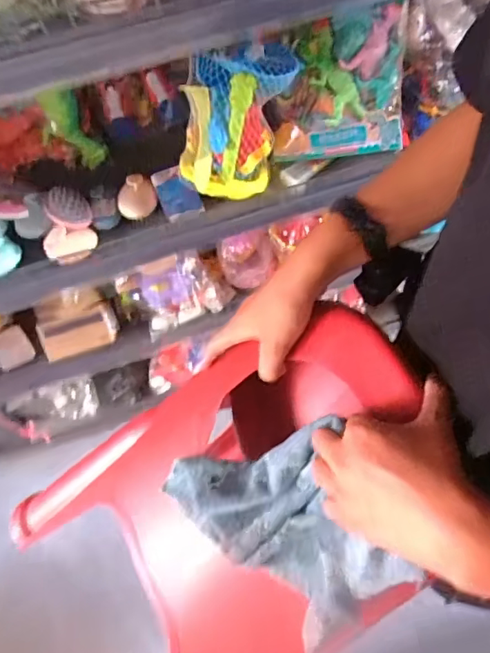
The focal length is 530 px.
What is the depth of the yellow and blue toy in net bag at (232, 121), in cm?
84.9
